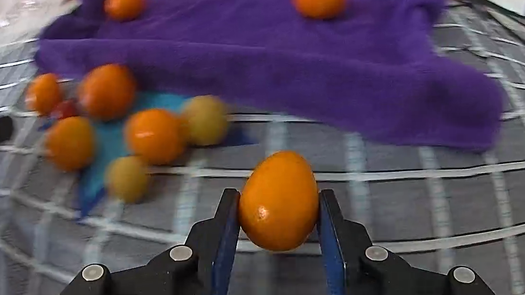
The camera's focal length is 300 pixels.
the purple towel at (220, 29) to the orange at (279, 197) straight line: 17.3 cm
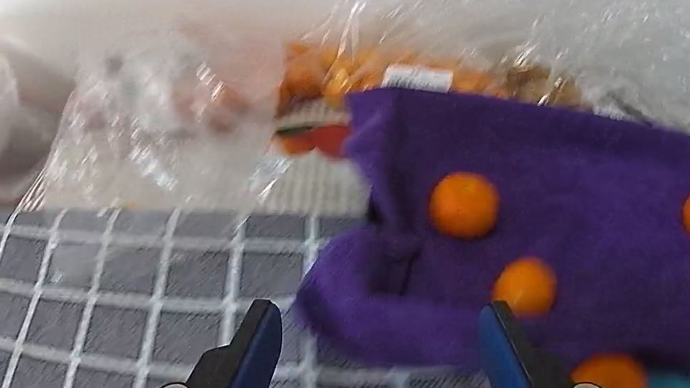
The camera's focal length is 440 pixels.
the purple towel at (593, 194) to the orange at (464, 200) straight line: 12.1 cm
